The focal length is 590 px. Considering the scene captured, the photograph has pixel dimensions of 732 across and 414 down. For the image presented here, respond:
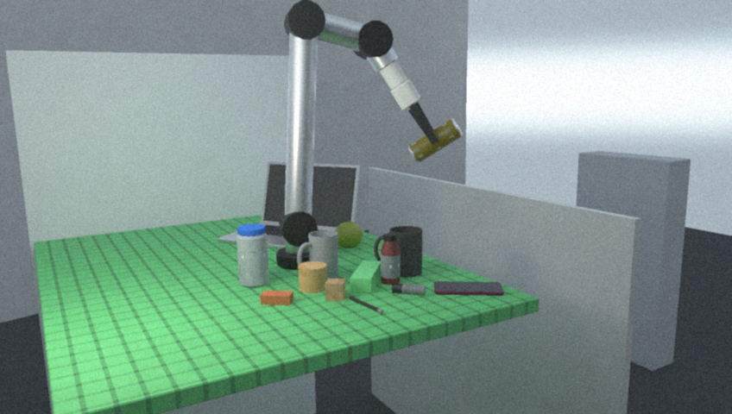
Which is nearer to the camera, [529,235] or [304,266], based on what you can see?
[304,266]

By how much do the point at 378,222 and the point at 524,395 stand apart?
868 millimetres

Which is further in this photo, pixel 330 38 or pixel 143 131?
pixel 143 131

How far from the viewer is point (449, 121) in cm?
147.5

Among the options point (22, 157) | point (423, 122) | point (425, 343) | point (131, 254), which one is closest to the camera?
point (423, 122)

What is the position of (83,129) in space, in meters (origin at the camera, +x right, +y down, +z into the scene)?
(-0.845, -0.231, 1.768)

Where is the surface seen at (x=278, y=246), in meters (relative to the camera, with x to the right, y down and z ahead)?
(-0.240, 0.108, 1.618)

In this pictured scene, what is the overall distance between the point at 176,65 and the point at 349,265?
913 millimetres

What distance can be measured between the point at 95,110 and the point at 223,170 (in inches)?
16.99

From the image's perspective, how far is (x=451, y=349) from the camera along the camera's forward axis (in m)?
1.960

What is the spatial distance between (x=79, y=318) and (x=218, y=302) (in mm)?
260

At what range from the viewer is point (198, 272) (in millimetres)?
1424

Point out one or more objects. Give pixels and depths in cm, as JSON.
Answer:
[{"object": "jar", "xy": [252, 255], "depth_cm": 128.1}, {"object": "bottle", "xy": [390, 260], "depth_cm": 129.4}, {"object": "can", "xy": [443, 137], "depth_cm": 147.1}, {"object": "battery", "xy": [408, 289], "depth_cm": 123.2}]

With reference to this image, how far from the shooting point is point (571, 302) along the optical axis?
1496 mm

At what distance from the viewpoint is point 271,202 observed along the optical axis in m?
1.892

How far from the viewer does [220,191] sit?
2007mm

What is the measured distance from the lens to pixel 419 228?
4.559 ft

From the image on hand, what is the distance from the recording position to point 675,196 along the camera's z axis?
2522 mm
